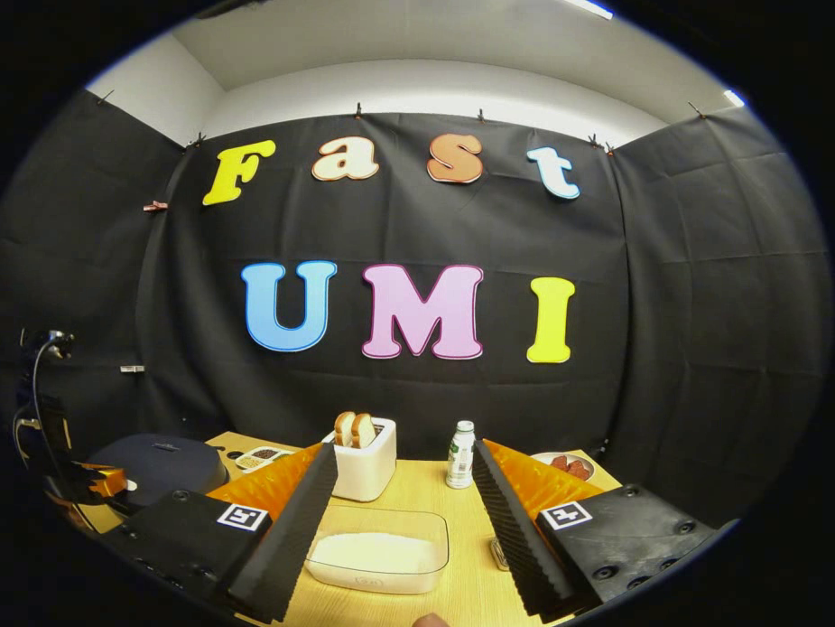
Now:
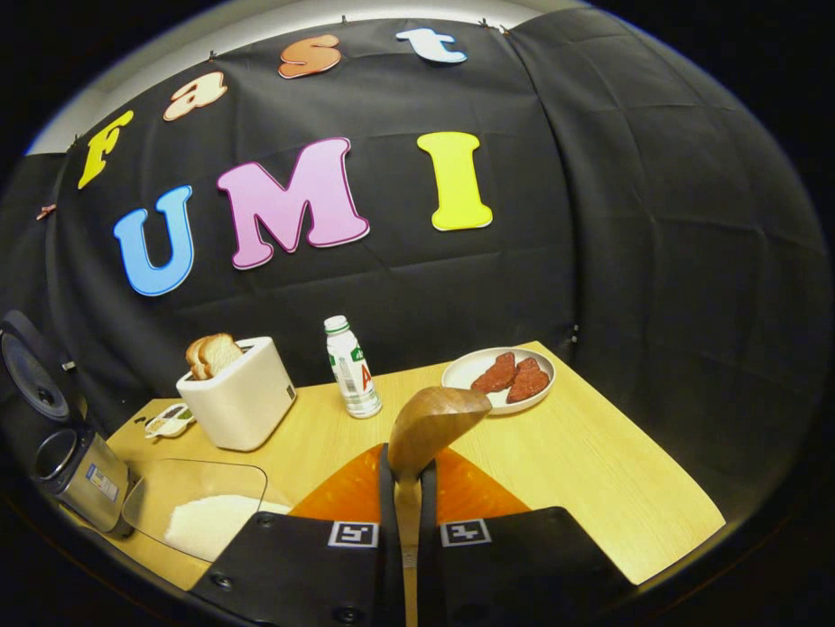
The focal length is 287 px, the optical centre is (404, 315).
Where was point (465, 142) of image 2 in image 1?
[565, 288]
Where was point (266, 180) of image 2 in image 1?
[409, 287]
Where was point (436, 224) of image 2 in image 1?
[529, 357]
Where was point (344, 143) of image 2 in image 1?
[478, 273]
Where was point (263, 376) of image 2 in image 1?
[388, 450]
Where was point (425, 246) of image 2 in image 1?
[517, 371]
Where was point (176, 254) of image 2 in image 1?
[308, 321]
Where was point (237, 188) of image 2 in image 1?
[382, 286]
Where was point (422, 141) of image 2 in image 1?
[534, 284]
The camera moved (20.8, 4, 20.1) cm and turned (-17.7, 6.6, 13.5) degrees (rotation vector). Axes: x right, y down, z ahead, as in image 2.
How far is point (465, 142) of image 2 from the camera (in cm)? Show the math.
Same point in image 1: (565, 288)
Lens distortion: too large to triangulate
Depth by eye ≈ 60.6 cm
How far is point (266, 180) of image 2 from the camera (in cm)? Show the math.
Same point in image 1: (409, 287)
Lens distortion: too large to triangulate
Depth by eye ≈ 57.0 cm
